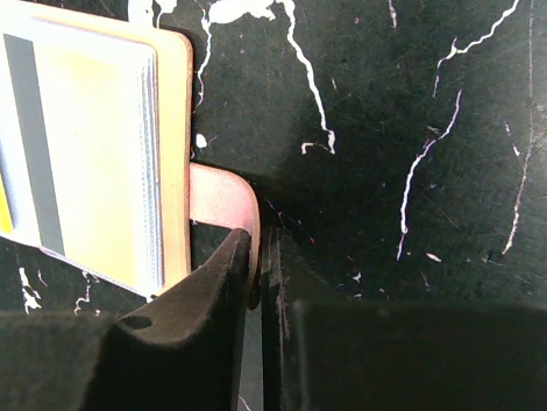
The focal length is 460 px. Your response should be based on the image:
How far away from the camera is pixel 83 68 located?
136 mm

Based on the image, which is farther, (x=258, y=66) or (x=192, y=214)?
(x=192, y=214)

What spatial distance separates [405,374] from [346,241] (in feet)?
0.37

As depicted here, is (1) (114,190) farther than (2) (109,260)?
No

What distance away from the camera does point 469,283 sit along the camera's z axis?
0.13 metres

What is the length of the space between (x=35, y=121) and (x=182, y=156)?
54mm

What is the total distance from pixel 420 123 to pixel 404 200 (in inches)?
0.92

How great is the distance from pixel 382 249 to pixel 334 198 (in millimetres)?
22

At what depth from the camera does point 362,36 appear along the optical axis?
0.366ft

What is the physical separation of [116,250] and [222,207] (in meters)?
0.05

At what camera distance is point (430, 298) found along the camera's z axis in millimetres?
142

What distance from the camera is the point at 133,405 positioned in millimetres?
44

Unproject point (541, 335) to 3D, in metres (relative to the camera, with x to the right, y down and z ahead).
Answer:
(0.019, 0.009, 0.033)

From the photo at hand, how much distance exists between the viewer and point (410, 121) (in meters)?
0.12

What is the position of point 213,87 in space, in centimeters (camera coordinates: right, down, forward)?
(-1.8, -3.5, 13.5)

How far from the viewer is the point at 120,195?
15.7cm

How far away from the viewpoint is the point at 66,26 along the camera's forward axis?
0.452ft

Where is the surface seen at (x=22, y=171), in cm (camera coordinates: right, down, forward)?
(-9.3, -1.3, 17.1)

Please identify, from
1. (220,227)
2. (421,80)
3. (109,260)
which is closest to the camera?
(421,80)

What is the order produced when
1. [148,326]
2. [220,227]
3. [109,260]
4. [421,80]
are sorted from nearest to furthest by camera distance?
[148,326] → [421,80] → [220,227] → [109,260]

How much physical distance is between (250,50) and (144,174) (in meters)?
0.05

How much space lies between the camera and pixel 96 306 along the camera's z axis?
213 millimetres

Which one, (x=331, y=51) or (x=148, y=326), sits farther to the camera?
(x=331, y=51)
